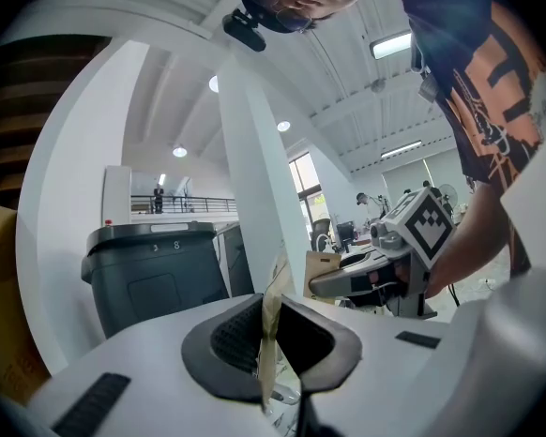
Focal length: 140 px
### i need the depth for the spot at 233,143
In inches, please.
27.6 inches

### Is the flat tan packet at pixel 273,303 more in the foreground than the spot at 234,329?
no

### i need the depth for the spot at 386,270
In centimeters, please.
13.7 centimeters

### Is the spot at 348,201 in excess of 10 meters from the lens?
no

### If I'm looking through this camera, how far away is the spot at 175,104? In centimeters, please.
256.1 centimeters

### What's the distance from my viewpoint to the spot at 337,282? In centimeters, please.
15.7 centimeters

